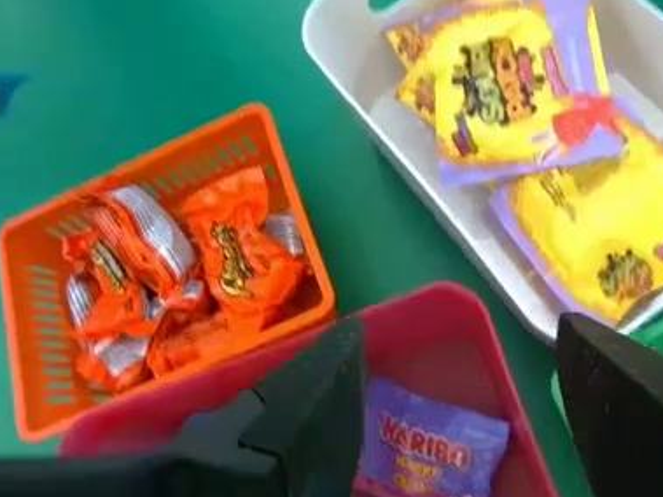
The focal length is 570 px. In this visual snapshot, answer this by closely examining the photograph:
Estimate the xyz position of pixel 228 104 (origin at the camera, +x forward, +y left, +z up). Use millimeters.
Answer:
(364, 62, 89)

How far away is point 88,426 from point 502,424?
175 mm

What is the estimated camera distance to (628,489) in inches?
2.90

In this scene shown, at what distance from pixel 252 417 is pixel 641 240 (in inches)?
8.47

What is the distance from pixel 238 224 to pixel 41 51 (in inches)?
10.07

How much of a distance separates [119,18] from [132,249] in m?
0.214

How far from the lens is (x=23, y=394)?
0.888 feet

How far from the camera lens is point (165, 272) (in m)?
0.286

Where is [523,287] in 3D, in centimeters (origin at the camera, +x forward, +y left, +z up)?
(26.1, -9.1, -1.9)

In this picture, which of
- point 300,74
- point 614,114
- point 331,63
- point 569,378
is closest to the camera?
point 569,378

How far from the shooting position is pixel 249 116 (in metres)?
0.281

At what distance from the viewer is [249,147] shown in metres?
0.297

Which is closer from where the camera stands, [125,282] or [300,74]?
[125,282]

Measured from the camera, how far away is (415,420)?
0.257 m

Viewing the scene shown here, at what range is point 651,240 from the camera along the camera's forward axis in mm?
228

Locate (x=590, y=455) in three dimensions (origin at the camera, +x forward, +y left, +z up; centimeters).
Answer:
(8.6, -4.1, -3.3)

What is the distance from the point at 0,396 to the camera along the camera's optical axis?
1.138 feet

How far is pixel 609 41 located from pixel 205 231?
217mm

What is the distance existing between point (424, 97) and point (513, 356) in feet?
0.420

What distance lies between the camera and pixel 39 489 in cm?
3.7

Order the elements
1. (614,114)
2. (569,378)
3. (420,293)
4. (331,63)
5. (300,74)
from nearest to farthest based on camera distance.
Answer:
(569,378)
(420,293)
(614,114)
(331,63)
(300,74)

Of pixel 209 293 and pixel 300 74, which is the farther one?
pixel 300 74

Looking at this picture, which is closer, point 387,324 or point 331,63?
point 387,324
